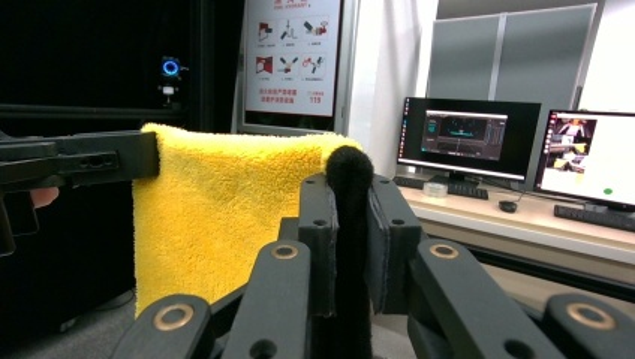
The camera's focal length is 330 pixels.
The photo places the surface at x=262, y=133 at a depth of 1.64 m.
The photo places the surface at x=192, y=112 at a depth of 1.48 m.
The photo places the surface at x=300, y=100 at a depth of 1.53 m.
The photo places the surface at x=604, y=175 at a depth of 1.27 m.
